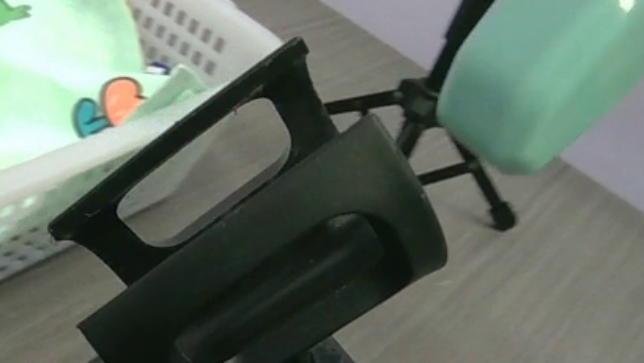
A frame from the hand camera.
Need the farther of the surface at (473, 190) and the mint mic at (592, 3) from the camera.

The surface at (473, 190) is the more distant one.

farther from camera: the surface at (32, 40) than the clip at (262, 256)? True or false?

True

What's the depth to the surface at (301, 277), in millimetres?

That's 89 mm.

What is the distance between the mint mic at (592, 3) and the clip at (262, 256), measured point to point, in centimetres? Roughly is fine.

Around 5 cm.

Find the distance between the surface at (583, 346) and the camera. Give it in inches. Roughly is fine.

About 17 in from the camera.

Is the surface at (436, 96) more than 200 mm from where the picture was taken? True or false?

True

